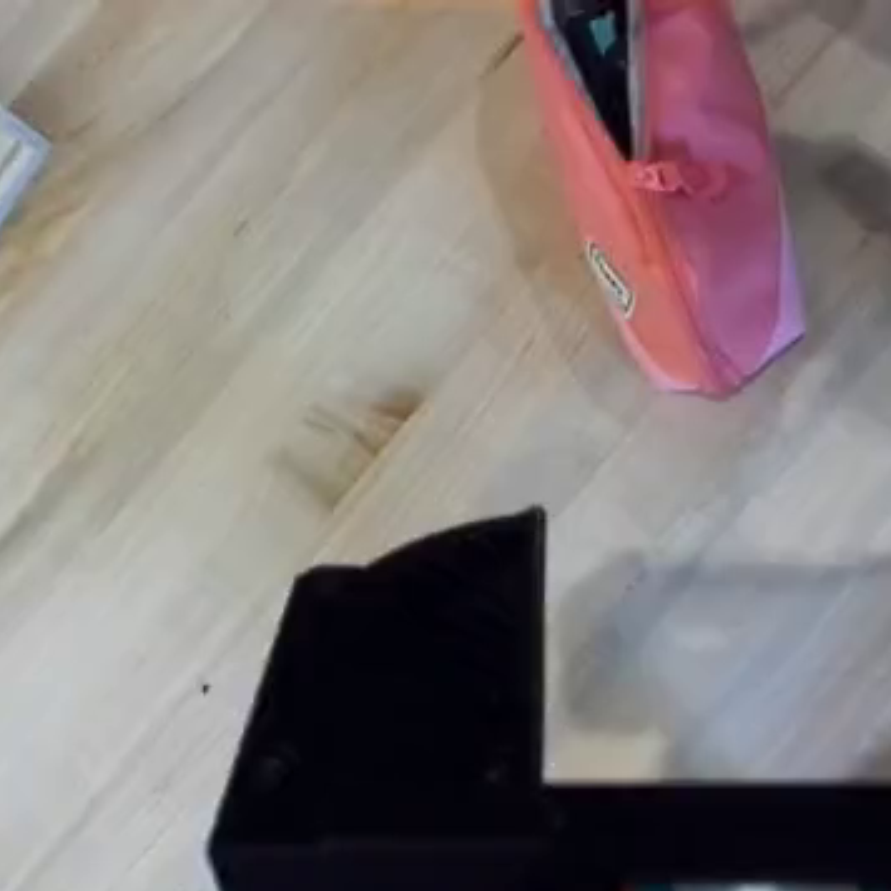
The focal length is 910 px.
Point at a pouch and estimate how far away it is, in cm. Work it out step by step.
Location: (693, 214)
Edge pixels: (573, 211), (773, 161)
Size in the image = √((773 − 573)² + (211 − 161)²) = 206 px
Physical size ≈ 9.1 cm
Distance from the camera = focal length × physical size / size in the image = 910 × 9.1 / 206 = 40.2 cm
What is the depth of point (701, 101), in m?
0.387
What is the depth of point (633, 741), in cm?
41.3
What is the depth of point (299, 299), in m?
0.481
